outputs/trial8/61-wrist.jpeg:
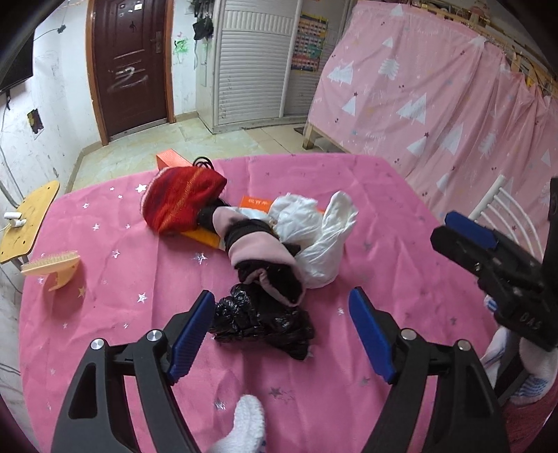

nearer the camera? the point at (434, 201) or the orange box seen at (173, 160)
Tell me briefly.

Pretty sure it's the orange box seen at (173, 160).

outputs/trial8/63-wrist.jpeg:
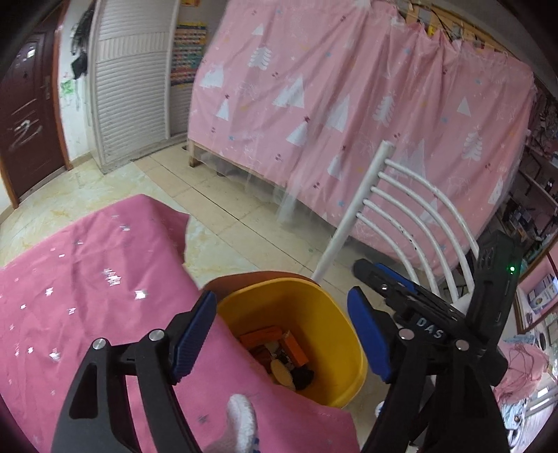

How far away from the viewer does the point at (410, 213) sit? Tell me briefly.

361 millimeters from the camera.

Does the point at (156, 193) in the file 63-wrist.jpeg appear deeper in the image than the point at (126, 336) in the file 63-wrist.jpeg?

yes

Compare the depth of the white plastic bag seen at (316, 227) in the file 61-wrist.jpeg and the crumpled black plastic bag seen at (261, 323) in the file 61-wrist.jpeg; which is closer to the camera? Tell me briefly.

It looks like the crumpled black plastic bag is nearer.

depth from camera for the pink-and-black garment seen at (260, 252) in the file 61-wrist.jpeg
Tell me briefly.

The pink-and-black garment seen at (260, 252) in the file 61-wrist.jpeg sits about 125 millimeters away.

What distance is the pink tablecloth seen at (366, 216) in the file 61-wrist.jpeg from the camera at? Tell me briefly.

239 millimeters, roughly.

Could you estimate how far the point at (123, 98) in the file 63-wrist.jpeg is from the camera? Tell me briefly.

Roughly 1128 millimeters.

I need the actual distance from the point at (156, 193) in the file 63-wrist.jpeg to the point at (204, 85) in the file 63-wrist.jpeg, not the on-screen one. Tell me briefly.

Roughly 865 millimeters.

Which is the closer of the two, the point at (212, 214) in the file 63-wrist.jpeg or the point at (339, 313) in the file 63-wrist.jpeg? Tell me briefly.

The point at (339, 313) in the file 63-wrist.jpeg is in front.

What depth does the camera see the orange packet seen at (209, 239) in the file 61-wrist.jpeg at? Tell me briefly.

Approximately 176 millimeters.

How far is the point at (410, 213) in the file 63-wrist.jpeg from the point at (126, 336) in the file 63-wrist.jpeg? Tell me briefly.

Roughly 466 millimeters.

